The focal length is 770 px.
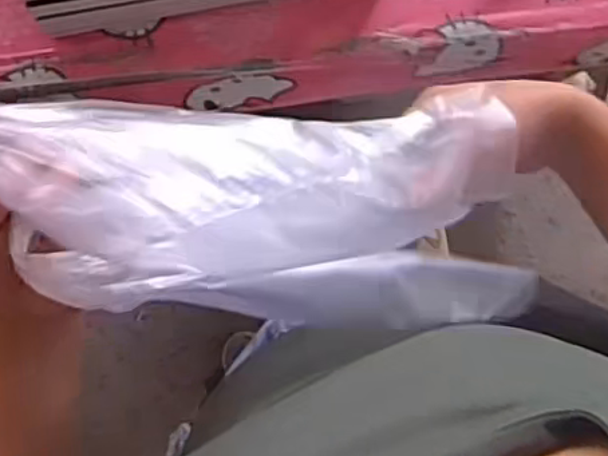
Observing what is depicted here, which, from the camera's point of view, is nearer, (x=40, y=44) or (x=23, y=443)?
(x=23, y=443)

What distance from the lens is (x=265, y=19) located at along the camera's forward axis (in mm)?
571

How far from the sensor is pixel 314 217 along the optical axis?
1.126ft

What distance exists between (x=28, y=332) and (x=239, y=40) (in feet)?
0.884

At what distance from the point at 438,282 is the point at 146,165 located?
0.177 metres

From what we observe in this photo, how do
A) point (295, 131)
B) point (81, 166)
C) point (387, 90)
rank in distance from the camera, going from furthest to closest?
point (387, 90)
point (295, 131)
point (81, 166)

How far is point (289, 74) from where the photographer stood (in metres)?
0.593

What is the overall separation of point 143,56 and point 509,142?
279 millimetres

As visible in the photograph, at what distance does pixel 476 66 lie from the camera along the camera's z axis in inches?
24.39

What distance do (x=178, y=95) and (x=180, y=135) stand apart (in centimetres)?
27.7

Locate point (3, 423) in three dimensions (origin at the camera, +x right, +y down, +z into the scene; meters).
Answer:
(-0.167, 0.109, 0.424)

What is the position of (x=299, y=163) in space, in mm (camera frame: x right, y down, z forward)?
(-2, -29, 342)

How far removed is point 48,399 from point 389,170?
23.3 centimetres

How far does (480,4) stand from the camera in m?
0.573

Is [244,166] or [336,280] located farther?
[336,280]

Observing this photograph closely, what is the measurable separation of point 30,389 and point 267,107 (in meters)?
0.296

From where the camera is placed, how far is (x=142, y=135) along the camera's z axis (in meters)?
0.327

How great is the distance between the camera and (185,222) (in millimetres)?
304

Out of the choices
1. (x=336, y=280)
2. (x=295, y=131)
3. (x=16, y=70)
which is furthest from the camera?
(x=16, y=70)

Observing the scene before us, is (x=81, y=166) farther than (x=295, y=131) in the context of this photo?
No

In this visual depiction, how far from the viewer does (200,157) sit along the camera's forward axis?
1.080ft

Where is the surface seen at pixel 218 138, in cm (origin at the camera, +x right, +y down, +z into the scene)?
(-3.8, -4.0, 33.9)

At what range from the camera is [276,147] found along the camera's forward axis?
34.5cm
